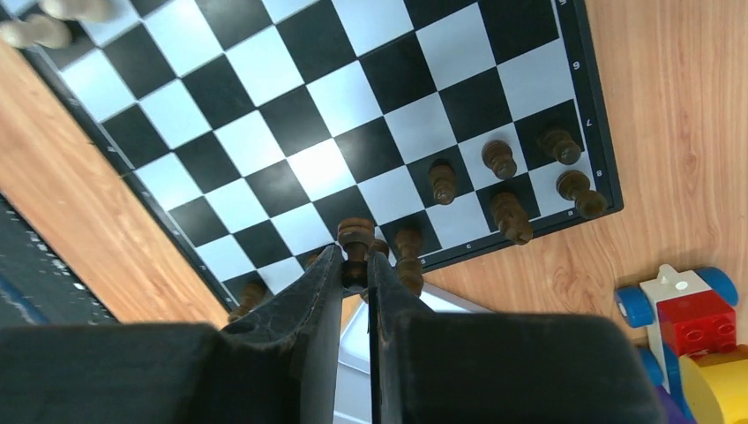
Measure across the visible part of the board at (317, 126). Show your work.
Actual span ≈ 28.4 cm
Endpoints: (112, 165), (596, 73)
Span in the image = √((596 - 112)² + (165 - 73)²) = 493 px
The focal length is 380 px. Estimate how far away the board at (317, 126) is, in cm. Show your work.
Distance = focal length · actual span / span in the image = 380 · 28.4 / 493 = 21.9 cm
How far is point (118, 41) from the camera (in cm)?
20.1
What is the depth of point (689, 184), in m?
0.23
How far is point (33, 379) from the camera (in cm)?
3.1
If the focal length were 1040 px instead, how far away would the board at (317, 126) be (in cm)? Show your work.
Distance = focal length · actual span / span in the image = 1040 · 28.4 / 493 = 59.9 cm
